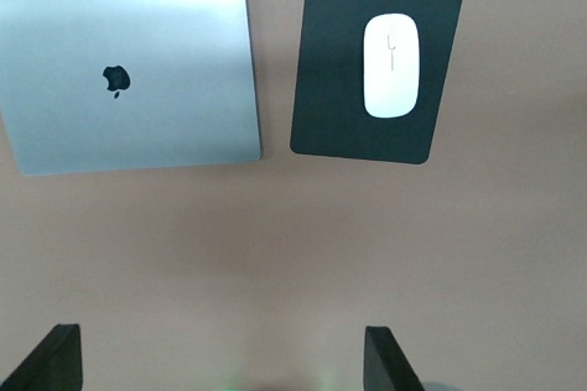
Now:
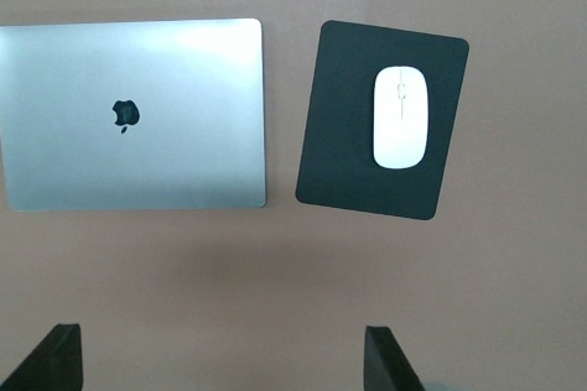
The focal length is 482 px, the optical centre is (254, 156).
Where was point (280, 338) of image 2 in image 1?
[283, 275]
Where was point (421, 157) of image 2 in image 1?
[413, 105]
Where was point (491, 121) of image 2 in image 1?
[485, 65]
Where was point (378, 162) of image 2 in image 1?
[370, 112]
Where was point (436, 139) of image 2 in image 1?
[428, 86]
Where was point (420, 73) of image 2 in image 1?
[411, 20]
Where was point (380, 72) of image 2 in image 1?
[370, 21]
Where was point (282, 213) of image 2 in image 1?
[279, 163]
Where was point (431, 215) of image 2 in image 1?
[424, 160]
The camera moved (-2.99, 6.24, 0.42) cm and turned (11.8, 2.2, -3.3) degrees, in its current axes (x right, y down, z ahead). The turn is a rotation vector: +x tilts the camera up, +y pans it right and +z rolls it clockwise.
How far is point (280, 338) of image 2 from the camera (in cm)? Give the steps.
Same point in image 1: (283, 275)
Lens distortion: small
Without the rotation = (283, 275) rotated by (-11.8, -2.2, 3.3) degrees = (255, 388)
Shift in y = 388 − 338 = 50 px
Pixels from centre = 388 − 156 = 232 px
Depth = (focal length × move down − pixels from centre × move ahead) / shift = (482 × 6.24 − 232 × 0.42) / 50 = (3007.68 − 97.44) / 50 = 2910.24 / 50 = 58.2 cm
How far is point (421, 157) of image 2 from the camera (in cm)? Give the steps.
Same point in image 1: (413, 105)
Lens distortion: small
Without the rotation = (413, 105) rotated by (-11.8, -2.2, 3.3) degrees = (393, 213)
Shift in y = 213 − 157 = 56 px
Pixels from centre = 213 − 156 = 57 px
Depth = (focal length × move down − pixels from centre × move ahead) / shift = (482 × 6.24 − 57 × 0.42) / 56 = (3007.68 − 23.94) / 56 = 2983.74 / 56 = 53.3 cm
